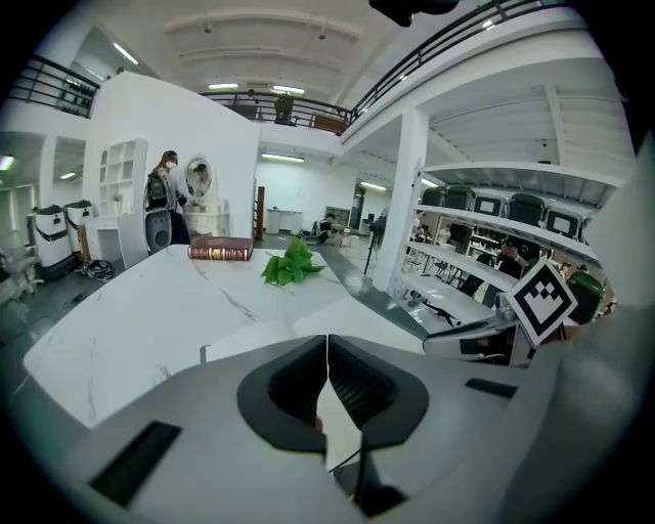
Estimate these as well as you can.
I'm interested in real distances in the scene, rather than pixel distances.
[request] I'm wondering how far pixel column 358, row 242 is from pixel column 423, row 357.
[reply] 5.37 meters
[request] quick check: pixel column 338, row 155 or pixel column 372, row 272 closer to cam?
[reply] Pixel column 372, row 272
[request] Could you tell me how far apart pixel column 326, row 306 and pixel column 344, row 207 really are?
[reply] 5.23 meters
[request] Distance between pixel column 304, row 214 and pixel column 338, row 155 please
[reply] 2.08 meters
[request] Camera distance of pixel column 358, row 242?
[reply] 5.29 meters
